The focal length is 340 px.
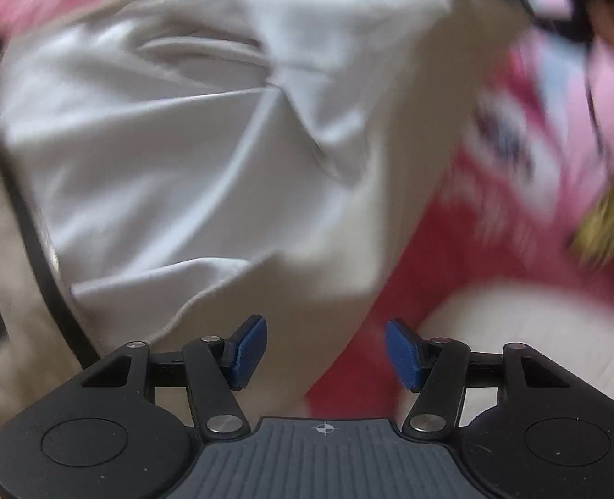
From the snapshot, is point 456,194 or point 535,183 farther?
point 535,183

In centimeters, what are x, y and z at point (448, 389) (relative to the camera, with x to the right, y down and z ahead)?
(3.3, 3.3, 7.2)

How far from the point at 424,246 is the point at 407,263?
26 mm

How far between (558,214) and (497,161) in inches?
4.92

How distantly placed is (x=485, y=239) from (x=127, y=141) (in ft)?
1.087

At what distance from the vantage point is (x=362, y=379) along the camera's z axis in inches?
8.68

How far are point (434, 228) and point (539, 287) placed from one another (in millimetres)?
152

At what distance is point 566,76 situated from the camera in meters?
0.384

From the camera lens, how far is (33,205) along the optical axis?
0.178m

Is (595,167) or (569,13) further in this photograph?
(595,167)

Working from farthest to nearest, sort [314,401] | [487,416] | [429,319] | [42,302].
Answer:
[429,319]
[314,401]
[42,302]
[487,416]

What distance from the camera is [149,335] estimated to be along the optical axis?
184mm

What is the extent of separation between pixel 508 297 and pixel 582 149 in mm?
283

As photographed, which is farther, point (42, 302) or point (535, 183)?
point (535, 183)

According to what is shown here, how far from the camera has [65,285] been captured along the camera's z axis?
0.552 feet

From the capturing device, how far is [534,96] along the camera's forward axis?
0.491 m

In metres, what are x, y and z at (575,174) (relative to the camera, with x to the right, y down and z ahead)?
(0.392, -0.109, 0.382)

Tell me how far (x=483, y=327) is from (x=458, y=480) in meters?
0.257

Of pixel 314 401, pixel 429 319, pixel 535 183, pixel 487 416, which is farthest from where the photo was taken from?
pixel 535 183

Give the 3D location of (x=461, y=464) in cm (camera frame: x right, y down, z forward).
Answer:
(2.7, 3.9, 4.8)

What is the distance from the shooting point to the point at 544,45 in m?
0.442

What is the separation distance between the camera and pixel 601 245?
0.326m

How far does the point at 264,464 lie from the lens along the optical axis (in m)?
0.052
